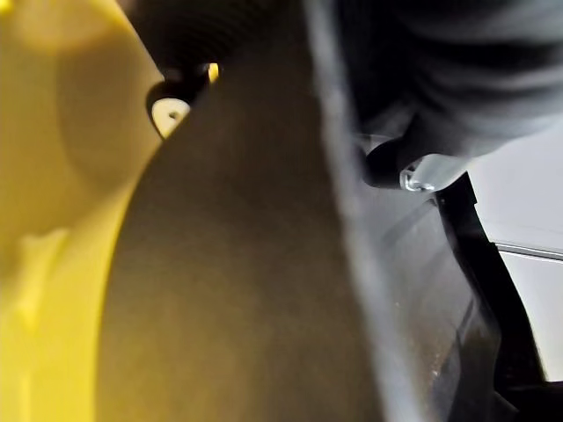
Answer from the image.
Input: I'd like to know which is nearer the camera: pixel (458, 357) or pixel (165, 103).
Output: pixel (165, 103)
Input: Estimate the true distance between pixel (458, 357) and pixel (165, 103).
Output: approx. 0.138 metres
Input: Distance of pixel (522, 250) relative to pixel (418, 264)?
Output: approx. 0.839 metres
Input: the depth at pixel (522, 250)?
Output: approx. 0.708 metres
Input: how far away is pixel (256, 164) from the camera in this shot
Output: approx. 0.061 metres
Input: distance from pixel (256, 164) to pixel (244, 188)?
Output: approx. 0.006 metres
